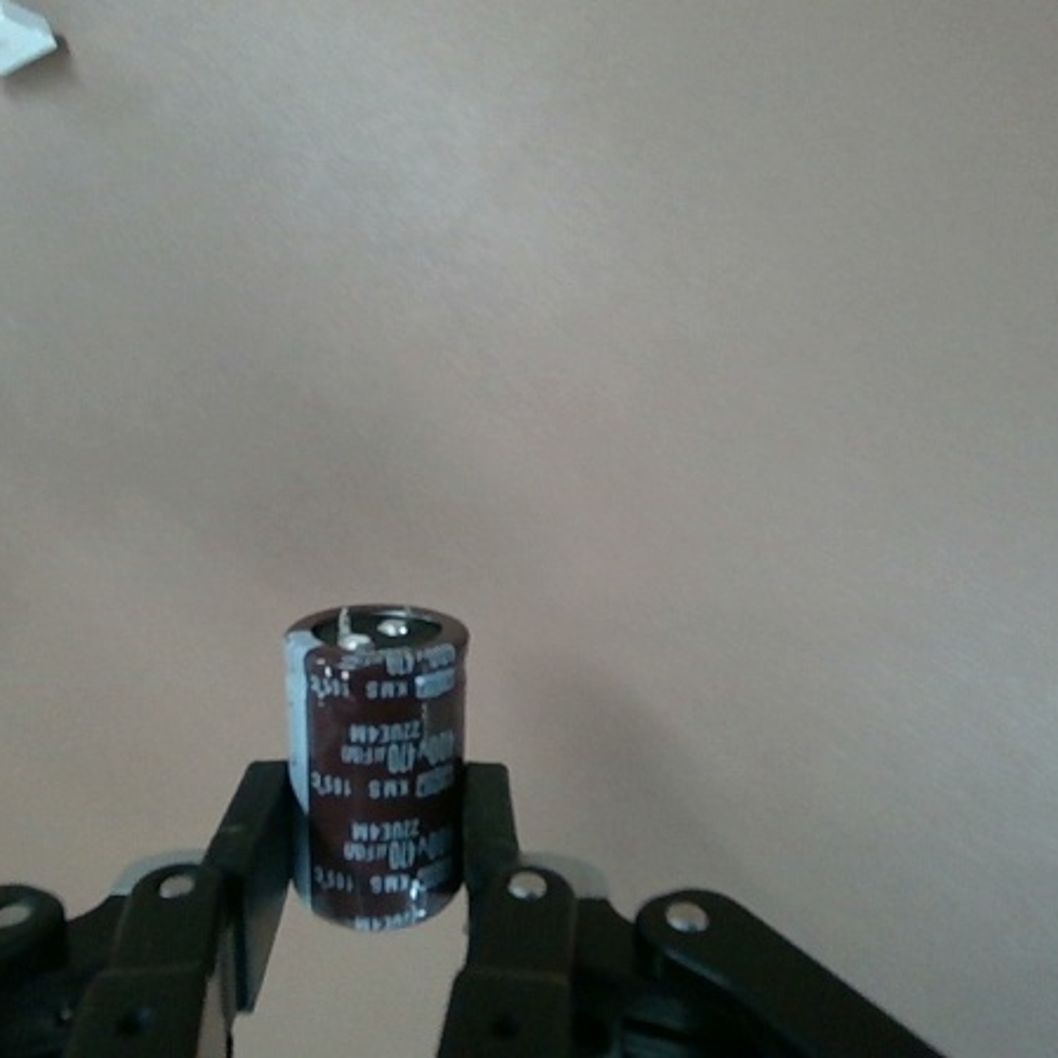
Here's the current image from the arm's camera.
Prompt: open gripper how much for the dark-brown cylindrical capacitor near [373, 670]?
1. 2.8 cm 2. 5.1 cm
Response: 1

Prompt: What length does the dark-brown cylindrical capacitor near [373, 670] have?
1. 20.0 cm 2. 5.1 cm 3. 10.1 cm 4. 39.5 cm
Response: 2

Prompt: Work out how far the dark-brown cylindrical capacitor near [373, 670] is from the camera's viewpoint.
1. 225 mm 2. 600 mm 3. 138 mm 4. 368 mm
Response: 3

